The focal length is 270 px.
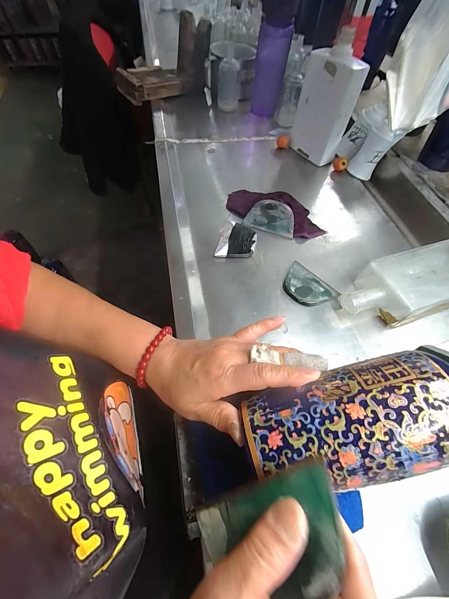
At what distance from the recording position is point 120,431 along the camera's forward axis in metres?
0.260

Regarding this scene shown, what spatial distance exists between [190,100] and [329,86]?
1.326 feet

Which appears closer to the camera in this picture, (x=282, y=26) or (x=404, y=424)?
(x=404, y=424)

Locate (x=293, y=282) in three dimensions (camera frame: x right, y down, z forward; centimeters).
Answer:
(10.2, -2.5, 39.5)

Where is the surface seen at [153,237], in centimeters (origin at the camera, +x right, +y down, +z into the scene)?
(-31.4, -27.6, 118.4)

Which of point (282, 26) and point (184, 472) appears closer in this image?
point (184, 472)

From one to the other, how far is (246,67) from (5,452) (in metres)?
0.892

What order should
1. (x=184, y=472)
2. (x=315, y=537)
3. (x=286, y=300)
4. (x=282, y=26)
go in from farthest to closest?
(x=282, y=26), (x=286, y=300), (x=184, y=472), (x=315, y=537)

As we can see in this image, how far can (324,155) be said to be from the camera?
1.864 feet

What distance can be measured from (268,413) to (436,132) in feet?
2.134

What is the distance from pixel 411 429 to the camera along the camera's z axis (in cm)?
17.5

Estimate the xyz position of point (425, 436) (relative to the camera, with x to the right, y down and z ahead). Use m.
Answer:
(0.131, 0.089, 0.173)

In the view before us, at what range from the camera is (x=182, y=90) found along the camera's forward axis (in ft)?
2.412

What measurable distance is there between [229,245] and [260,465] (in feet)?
1.050

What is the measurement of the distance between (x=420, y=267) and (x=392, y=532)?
31.6 centimetres

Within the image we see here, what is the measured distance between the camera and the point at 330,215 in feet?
1.667

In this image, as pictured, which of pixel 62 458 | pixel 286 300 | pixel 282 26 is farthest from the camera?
pixel 282 26

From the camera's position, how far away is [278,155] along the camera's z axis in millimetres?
623

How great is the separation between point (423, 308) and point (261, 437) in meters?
0.301

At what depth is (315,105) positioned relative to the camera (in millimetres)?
535

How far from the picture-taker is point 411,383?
0.187 metres

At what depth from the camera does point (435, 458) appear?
17.5cm

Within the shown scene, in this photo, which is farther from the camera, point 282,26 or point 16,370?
point 282,26
